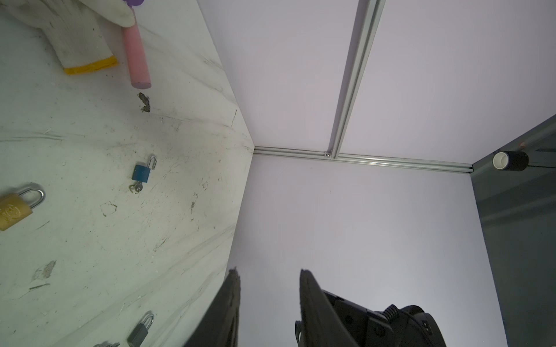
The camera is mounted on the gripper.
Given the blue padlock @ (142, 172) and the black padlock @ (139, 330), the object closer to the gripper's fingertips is the blue padlock.
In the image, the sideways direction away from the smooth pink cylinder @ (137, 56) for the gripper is right.
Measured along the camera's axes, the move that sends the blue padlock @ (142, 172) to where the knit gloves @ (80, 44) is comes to 0.01 m to the left, 0.14 m up and 0.10 m back.
